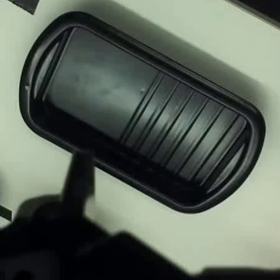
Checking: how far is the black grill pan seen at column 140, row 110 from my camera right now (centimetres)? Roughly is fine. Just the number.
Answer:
49
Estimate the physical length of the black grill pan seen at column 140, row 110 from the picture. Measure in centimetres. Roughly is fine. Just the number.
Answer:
26
